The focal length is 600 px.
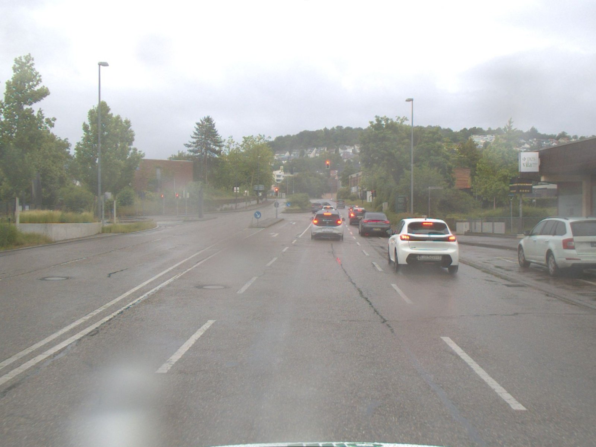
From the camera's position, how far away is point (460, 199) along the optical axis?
71080 millimetres

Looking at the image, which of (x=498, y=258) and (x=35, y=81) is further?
(x=35, y=81)

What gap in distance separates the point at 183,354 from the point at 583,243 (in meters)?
11.4

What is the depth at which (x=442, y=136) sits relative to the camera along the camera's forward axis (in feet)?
195

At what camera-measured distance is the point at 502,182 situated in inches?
2439

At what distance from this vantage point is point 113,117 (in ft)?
126

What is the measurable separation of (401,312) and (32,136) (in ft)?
69.3

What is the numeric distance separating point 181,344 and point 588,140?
20153mm

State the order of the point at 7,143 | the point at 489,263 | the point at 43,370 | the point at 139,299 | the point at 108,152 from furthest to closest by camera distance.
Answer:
the point at 108,152
the point at 7,143
the point at 489,263
the point at 139,299
the point at 43,370

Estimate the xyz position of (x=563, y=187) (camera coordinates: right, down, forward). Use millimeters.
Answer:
(12535, -1632, 28294)

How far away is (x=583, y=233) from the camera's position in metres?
14.5

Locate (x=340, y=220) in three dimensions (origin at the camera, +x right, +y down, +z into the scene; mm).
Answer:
(2284, -157, 32254)

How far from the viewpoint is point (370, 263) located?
1791 cm

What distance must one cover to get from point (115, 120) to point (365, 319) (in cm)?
3967

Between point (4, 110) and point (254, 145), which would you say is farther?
point (254, 145)

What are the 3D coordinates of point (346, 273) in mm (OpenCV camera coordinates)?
(1221, 1209, 15163)

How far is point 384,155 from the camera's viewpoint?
5917 cm

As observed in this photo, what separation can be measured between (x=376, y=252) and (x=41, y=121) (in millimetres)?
14945

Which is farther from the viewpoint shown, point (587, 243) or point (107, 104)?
point (107, 104)

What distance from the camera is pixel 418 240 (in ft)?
51.7

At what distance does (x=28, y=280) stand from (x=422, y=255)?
933cm

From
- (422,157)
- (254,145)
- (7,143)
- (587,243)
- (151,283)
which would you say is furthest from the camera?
(422,157)

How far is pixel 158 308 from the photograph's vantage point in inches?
382
